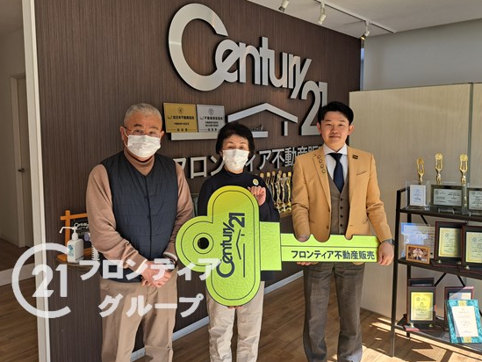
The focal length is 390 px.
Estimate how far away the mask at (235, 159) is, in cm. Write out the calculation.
Opposite edges: (222, 159), (248, 159)
Actual size ≈ 12.9 cm
Apparent size = 248 - 222 = 26 px
Depth = focal length · actual size / apparent size = 390 · 12.9 / 26 = 193.5 cm
